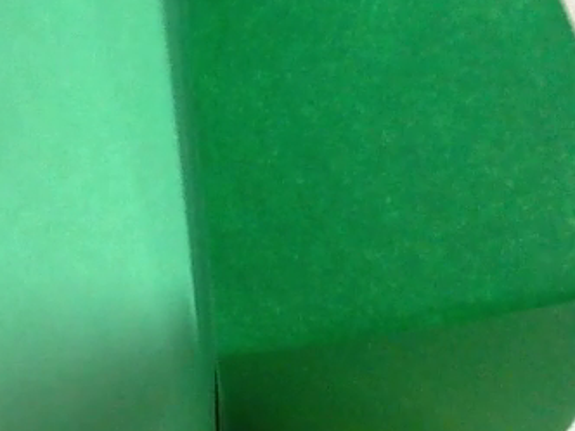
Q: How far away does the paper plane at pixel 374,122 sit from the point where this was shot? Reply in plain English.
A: Estimated at 5.7 centimeters.
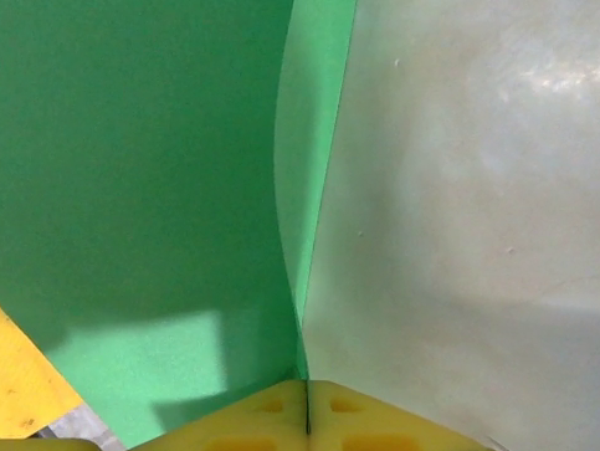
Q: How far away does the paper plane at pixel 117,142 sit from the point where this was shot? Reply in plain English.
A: Estimated at 8.7 centimeters.
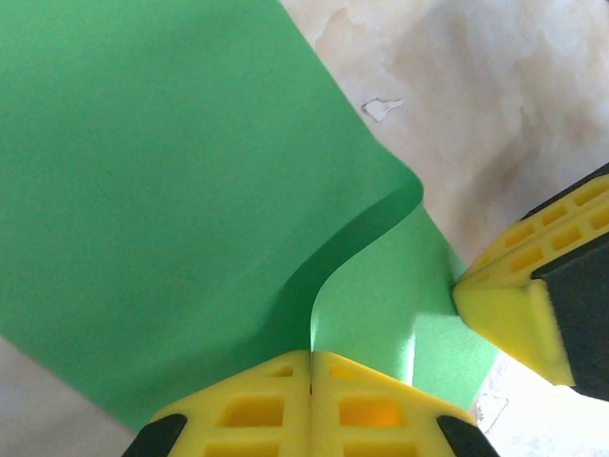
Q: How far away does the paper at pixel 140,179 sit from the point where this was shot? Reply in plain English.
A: Estimated at 9.0 centimeters.
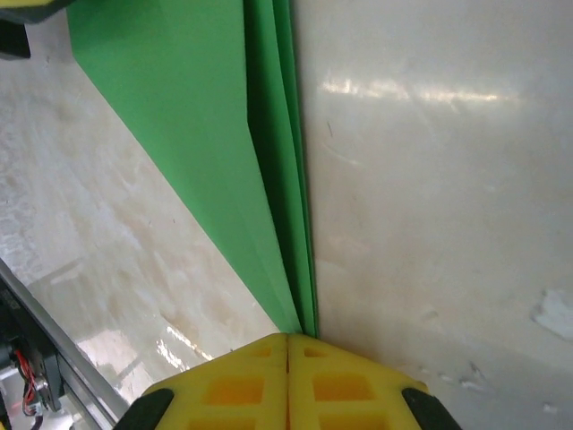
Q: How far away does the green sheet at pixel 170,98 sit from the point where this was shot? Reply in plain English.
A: Estimated at 9.9 centimeters.
